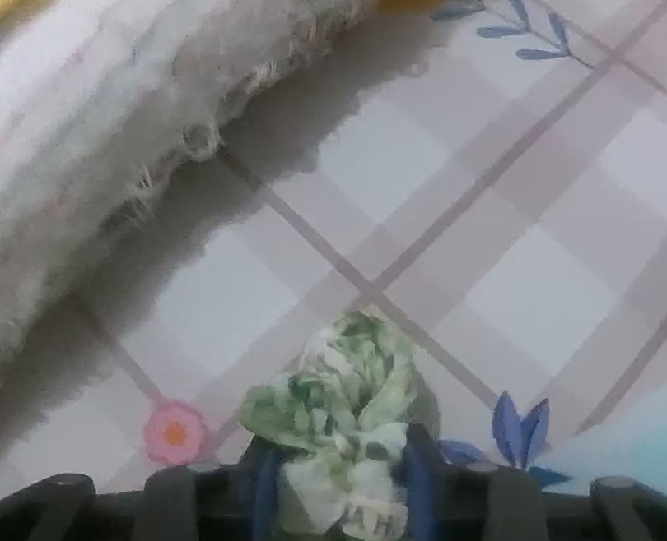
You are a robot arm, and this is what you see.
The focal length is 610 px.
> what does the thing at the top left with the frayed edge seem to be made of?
it looks like a soft, fuzzy fabric with loose threads.
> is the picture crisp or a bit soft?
it's a bit soft and grainy, without much fine detail.
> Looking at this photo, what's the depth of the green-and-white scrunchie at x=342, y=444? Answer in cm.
12.3 centimetres
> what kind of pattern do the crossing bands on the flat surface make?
a plaid or checked pattern
